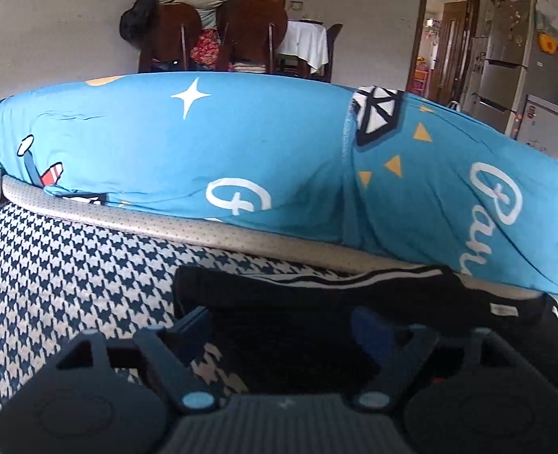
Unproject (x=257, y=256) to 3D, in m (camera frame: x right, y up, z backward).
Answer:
(-0.023, -0.031, -0.315)

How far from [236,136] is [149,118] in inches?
4.67

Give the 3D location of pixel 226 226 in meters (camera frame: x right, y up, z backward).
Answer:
(-0.058, 0.001, -0.330)

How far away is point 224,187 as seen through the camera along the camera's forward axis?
32.7 cm

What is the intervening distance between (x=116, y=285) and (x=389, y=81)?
406.0cm

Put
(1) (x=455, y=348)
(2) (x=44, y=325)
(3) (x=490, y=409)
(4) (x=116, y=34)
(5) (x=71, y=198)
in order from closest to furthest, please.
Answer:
1. (3) (x=490, y=409)
2. (1) (x=455, y=348)
3. (2) (x=44, y=325)
4. (5) (x=71, y=198)
5. (4) (x=116, y=34)

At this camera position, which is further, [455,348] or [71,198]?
[71,198]

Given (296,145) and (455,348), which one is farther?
(296,145)

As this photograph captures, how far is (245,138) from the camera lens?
30.8 cm

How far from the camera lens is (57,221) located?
33.2 cm

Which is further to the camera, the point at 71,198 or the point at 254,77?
the point at 71,198

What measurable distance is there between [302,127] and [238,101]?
77 millimetres

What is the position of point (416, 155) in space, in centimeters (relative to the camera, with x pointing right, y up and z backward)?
(14.1, 7.6, -27.9)

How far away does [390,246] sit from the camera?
1.004 feet

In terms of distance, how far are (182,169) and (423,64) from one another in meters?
4.93

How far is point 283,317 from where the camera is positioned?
22.8 centimetres

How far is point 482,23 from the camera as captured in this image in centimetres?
241.6

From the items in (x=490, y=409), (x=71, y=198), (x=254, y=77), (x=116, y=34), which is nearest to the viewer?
(x=490, y=409)

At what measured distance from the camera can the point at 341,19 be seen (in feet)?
10.17

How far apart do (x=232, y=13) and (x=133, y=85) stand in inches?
47.34

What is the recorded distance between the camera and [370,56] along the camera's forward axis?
3287 mm

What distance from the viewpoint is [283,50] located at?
150.4 cm

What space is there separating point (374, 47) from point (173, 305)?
4.05 meters
